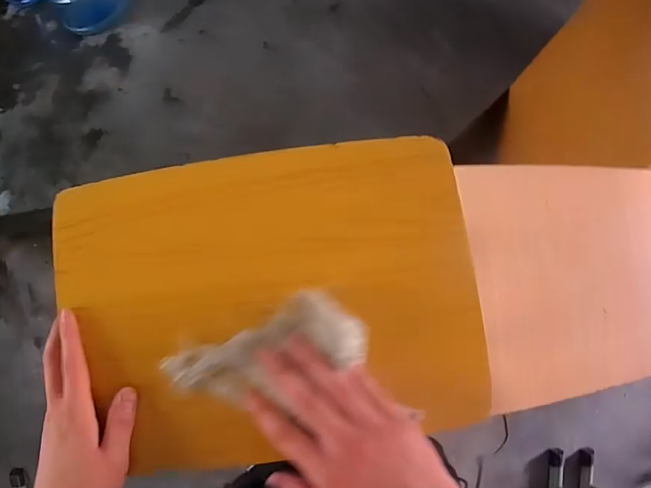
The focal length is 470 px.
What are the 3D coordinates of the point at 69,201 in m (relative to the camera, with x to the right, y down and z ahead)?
(-0.210, -0.038, 0.340)

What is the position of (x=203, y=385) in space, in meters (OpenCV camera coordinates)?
(-0.089, 0.103, 0.320)

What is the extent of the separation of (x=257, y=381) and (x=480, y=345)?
0.176 m

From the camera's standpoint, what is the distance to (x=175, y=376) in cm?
31.8

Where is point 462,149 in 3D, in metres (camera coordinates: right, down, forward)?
(0.432, -0.301, 1.404)

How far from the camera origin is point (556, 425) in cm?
137.5

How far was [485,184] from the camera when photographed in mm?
813

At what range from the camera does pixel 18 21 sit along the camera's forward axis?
4.422 feet

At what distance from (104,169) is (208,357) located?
3.725ft

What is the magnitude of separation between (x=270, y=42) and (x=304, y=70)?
0.150m

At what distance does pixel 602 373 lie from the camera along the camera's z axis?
2.550 ft

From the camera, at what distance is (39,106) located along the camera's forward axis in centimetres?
125.4

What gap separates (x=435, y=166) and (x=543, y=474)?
1519 mm

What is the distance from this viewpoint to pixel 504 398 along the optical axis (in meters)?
0.768

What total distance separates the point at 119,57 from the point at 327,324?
55.71 inches

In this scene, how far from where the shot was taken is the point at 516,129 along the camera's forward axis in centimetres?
126.1

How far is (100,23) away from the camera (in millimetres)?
1328
